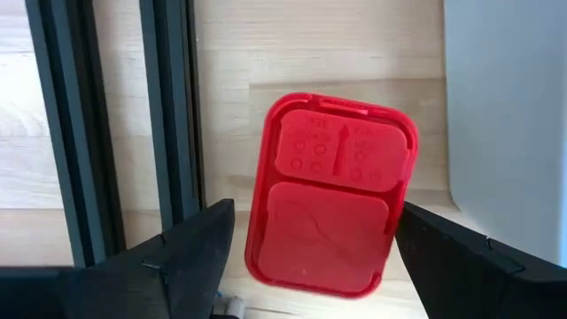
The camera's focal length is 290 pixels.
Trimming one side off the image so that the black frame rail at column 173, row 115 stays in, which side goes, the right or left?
Right.
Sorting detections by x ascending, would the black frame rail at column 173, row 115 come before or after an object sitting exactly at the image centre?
Before.
